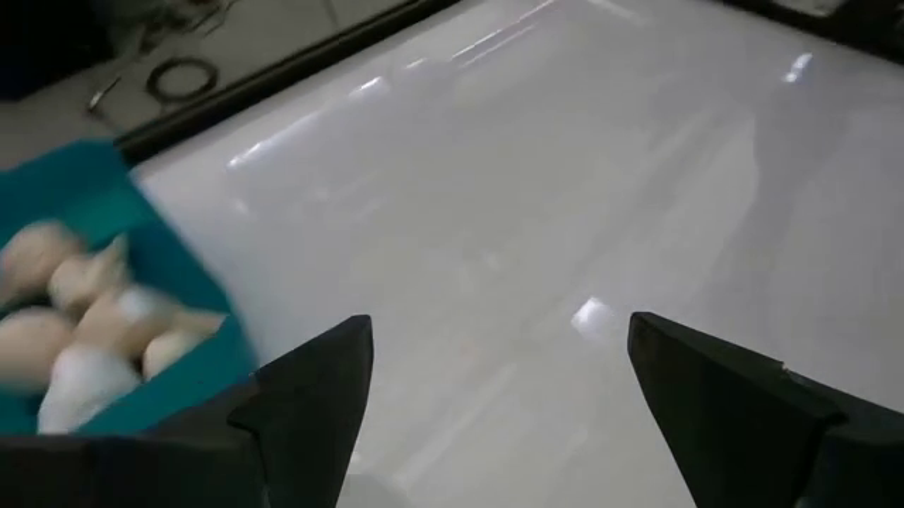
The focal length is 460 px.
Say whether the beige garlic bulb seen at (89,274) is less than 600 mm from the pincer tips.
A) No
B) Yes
B
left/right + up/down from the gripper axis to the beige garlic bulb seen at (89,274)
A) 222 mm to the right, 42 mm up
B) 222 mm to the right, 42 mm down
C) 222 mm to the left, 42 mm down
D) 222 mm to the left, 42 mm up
C
